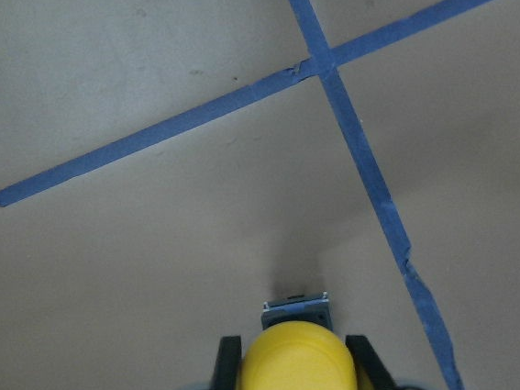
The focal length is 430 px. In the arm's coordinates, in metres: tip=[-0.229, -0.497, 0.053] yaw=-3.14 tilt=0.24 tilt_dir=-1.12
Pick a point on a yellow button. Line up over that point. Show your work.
Yellow button: at (298, 378)
Going straight down, the gripper lands at: (293, 362)
Gap right in the image ≈ 0.003 m
Gap up in the image ≈ -0.001 m
Image right, in the arm's axes = (cos(yaw), sin(yaw)) = (cos(-3.14), sin(-3.14)) = (-1.000, -0.002)
Image up, in the arm's axes = (-sin(yaw), cos(yaw)) = (0.002, -1.000)
Move = gap right × image right + gap up × image up = 0.003 × (-1.000, -0.002) + (-0.001) × (0.002, -1.000) = (-0.003, 0.001) m
Target = tip + move = (-0.229, -0.497) + (-0.003, 0.001) = (-0.232, -0.496) m
Length of the move = √((-0.003)² + 0.001²) = 0.003 m
Lined up to begin with (within 0.02 m)? 0.003 < 0.02, so yes
